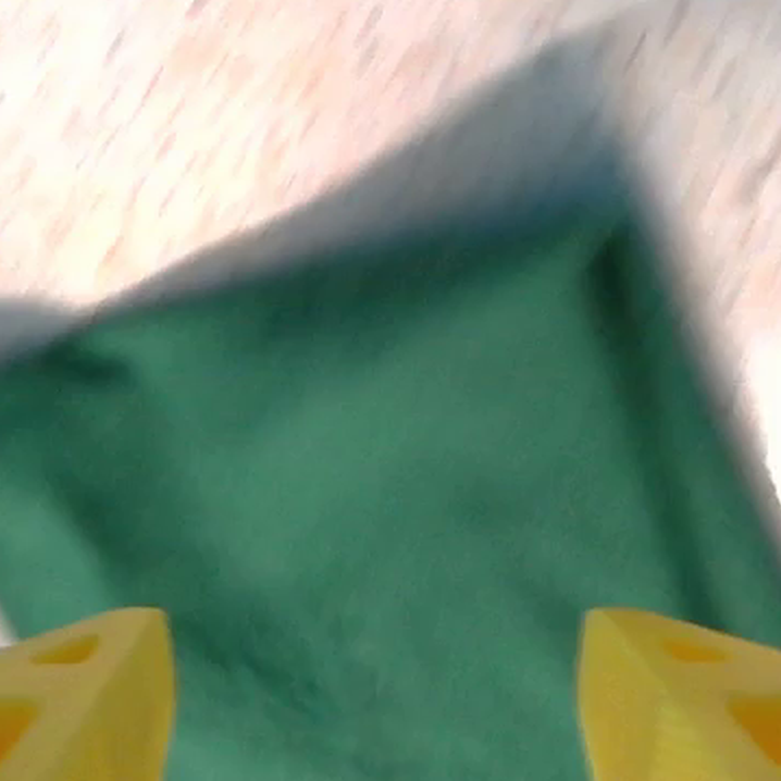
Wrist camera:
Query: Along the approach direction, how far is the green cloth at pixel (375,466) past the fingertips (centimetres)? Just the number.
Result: 8.9
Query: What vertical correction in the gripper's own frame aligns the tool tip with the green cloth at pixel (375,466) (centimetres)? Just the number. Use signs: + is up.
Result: -3.9
